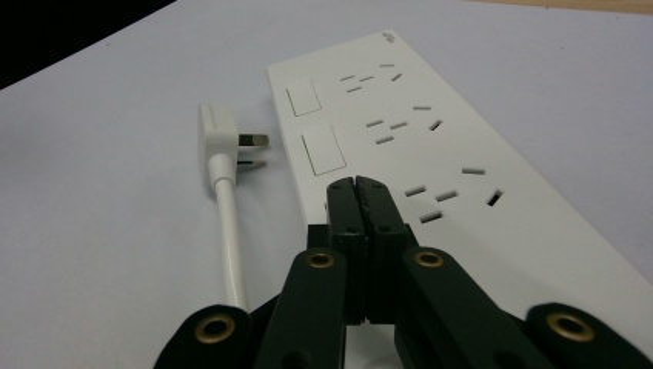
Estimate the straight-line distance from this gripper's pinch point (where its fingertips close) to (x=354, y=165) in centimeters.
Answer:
2.9

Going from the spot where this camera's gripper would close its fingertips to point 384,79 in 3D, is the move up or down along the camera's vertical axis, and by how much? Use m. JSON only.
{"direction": "up", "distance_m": 0.062}

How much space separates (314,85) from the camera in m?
0.184

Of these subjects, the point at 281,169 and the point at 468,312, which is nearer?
the point at 468,312

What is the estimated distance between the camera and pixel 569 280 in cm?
9.2

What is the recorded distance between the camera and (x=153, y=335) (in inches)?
5.14

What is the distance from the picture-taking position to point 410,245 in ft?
0.255

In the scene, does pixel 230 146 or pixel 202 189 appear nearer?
pixel 230 146

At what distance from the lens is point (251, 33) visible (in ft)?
1.023

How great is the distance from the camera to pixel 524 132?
0.167m

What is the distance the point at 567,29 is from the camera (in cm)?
21.9

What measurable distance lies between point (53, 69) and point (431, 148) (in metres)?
0.399

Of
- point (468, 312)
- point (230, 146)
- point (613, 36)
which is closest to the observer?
point (468, 312)

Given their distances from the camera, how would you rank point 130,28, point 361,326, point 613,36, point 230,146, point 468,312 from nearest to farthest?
point 468,312
point 361,326
point 230,146
point 613,36
point 130,28

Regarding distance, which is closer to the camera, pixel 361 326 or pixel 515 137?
pixel 361 326

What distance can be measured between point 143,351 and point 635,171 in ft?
0.695

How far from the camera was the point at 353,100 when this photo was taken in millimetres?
168

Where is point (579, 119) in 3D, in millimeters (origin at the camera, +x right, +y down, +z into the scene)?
(127, -33, 166)

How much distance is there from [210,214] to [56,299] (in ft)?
0.250

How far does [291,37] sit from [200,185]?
17.0 cm

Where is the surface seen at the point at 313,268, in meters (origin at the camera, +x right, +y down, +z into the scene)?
(-0.003, 0.017, 0.068)

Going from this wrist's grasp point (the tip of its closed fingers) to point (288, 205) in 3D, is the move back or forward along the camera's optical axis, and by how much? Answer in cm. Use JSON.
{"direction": "forward", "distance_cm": 5.0}

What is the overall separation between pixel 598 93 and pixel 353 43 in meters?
0.137

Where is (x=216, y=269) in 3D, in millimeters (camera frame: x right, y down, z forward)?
(-48, 37, 146)

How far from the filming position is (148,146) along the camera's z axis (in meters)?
0.219

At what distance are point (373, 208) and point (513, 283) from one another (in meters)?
0.048

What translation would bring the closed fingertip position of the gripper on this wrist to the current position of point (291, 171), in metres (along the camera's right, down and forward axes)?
(-0.023, -0.012, 0.032)
